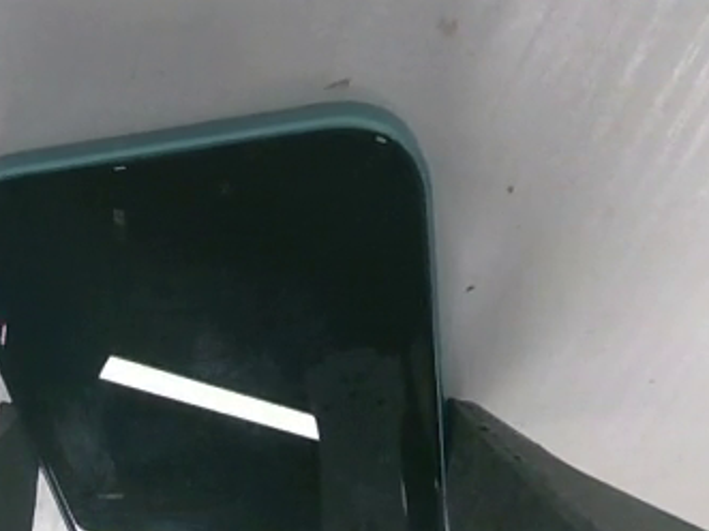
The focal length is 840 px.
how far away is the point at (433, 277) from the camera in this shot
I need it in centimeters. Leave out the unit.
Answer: 13.3
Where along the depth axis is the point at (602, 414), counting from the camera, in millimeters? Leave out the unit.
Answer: 157
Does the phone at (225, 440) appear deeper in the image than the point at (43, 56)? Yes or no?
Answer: Yes
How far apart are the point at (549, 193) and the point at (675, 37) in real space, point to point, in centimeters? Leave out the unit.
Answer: 2.7
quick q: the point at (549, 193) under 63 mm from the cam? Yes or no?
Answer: No
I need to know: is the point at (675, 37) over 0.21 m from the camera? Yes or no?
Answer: No
